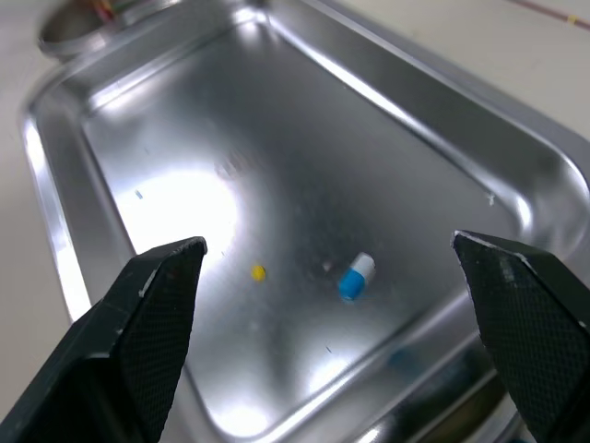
The true length of the blue-white capsule, not its pixel size, is 22 mm.
